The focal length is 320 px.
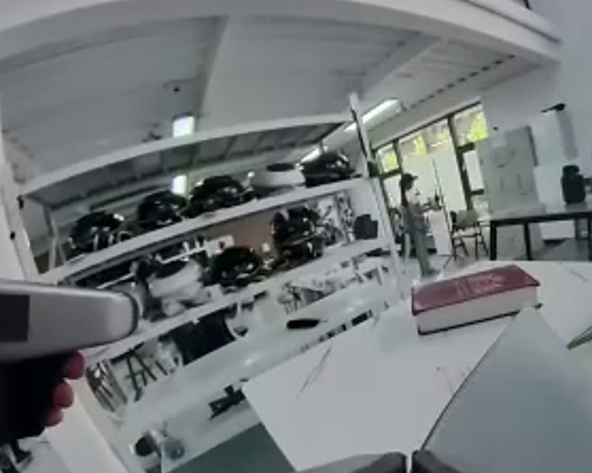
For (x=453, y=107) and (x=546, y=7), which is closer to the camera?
(x=546, y=7)

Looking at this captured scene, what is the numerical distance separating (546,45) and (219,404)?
207.13 inches

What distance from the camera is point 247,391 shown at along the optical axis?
536 mm

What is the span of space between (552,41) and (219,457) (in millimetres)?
5405

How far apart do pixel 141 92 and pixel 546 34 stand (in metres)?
4.457

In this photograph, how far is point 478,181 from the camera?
4.867 m

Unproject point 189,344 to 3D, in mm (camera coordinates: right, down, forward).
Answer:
(-932, 878, 2727)

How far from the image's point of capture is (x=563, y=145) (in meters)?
3.065

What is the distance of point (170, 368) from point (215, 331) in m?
0.701

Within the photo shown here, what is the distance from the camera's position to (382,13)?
2.213 meters

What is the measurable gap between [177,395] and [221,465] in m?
0.462

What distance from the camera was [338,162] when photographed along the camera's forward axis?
2128 millimetres

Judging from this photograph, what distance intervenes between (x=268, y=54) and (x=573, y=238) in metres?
4.182

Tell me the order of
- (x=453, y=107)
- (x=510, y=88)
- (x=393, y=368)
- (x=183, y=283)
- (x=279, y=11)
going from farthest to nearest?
(x=453, y=107) > (x=510, y=88) > (x=279, y=11) > (x=183, y=283) > (x=393, y=368)

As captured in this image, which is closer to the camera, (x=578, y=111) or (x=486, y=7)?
(x=486, y=7)

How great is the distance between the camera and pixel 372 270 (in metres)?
3.055

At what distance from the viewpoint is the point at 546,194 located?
3.359 m

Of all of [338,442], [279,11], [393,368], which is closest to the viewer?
[338,442]

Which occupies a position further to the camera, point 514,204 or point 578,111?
point 514,204

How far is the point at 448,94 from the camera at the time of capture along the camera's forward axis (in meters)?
4.699

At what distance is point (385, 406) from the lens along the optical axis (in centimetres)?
34.3

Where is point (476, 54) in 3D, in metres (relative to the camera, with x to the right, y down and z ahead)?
(2.134, -2.503, 3.562)

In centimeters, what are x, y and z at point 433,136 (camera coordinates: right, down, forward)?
(237.6, -189.5, 544.1)
